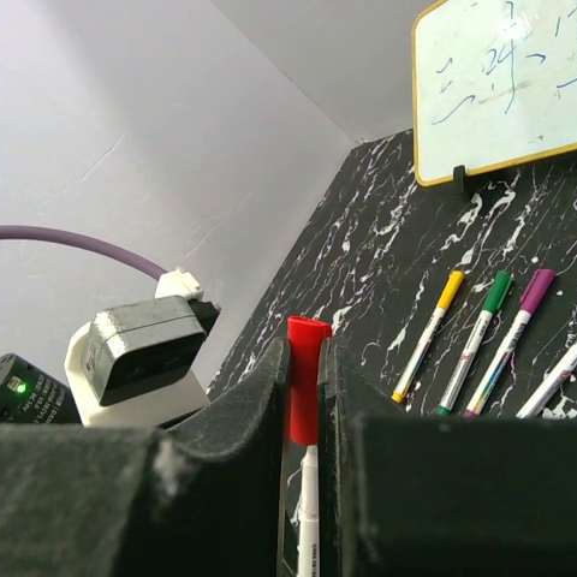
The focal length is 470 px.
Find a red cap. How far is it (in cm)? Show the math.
Pixel: (307, 333)
Opposite edges: (310, 319), (310, 445)
Apparent span = 445 − 319 = 126 px
Actual span ≈ 4.0 cm
Depth = focal length × actual span / apparent span = 470 × 4.0 / 126 = 14.9 cm
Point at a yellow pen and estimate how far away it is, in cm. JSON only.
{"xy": [457, 277], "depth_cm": 46.3}
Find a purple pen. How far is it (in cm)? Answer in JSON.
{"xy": [542, 279], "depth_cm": 38.4}
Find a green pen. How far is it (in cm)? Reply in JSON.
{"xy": [501, 283], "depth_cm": 41.5}
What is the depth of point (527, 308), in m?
0.38
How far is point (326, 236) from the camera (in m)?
0.77
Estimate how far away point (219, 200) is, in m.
0.80
